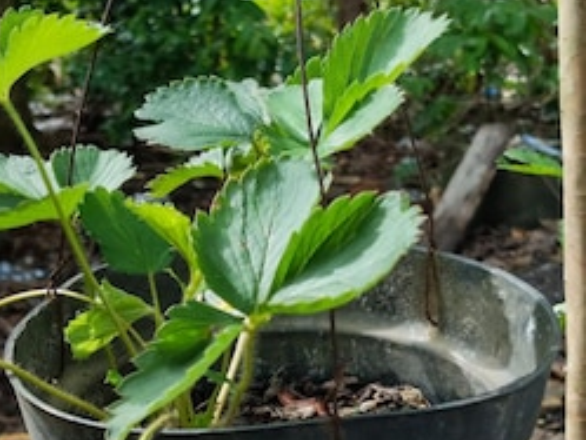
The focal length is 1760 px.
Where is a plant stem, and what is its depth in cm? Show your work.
Position in the image: (57, 205)
Endpoints: (10, 102), (97, 297)
Span in the image = √((97 - 10)² + (297 - 102)²) = 214 px
Real span ≈ 8.9 cm
Distance = focal length · real span / span in the image = 1760 · 8.9 / 214 = 73.2 cm
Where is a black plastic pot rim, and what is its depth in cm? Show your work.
Position in the image: (281, 424)
Endpoints: (12, 382), (549, 368)
Span in the image = √((549 - 12)² + (382 - 368)²) = 537 px
Real span ≈ 21.1 cm
Distance = focal length · real span / span in the image = 1760 · 21.1 / 537 = 69.2 cm
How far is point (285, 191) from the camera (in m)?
0.671
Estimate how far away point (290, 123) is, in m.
0.769
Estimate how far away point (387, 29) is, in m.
0.723
